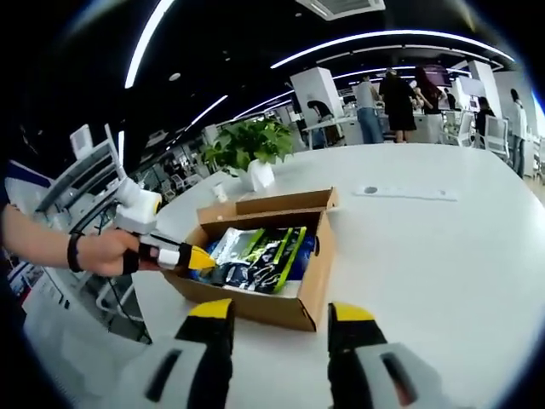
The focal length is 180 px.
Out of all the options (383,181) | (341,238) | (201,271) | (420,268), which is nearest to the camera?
(420,268)

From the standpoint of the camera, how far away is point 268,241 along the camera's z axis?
27.8 cm

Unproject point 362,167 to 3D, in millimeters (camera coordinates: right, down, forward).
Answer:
(306, -192, 599)

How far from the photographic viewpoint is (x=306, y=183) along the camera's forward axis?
0.627 metres

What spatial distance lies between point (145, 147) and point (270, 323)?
674.3 cm

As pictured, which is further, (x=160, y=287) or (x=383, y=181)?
(x=383, y=181)

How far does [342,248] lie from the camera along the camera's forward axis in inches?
12.12

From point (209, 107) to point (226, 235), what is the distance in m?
5.894

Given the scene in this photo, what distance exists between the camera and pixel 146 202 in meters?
0.210

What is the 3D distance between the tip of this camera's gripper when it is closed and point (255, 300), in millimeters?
83

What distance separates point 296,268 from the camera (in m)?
0.219

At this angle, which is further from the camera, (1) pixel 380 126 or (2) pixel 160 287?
(1) pixel 380 126

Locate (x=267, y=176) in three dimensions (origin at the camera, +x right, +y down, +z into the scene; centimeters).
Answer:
(-5.0, -17.6, 73.3)

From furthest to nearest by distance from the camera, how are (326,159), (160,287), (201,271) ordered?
1. (326,159)
2. (160,287)
3. (201,271)

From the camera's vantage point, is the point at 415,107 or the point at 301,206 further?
the point at 415,107

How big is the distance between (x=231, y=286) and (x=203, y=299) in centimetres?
9.2

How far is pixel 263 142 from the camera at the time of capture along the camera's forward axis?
62.3 centimetres

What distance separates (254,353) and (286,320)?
0.068m

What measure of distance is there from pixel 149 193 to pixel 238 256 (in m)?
0.173

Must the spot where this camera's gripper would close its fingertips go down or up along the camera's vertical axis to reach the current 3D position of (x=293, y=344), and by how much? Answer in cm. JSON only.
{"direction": "down", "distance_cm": 10.5}

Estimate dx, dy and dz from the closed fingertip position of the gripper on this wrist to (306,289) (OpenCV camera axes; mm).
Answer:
(16, 17, 45)

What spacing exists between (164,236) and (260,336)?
0.725 feet

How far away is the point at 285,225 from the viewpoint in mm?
307

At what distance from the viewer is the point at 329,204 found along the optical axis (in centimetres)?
28.1

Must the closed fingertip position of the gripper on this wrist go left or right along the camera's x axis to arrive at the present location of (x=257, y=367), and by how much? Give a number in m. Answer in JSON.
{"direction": "left", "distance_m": 0.040}

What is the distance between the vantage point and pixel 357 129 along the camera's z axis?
8.455 ft

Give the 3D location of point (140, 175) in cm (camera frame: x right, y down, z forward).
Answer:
(-469.0, -145.2, 455.8)
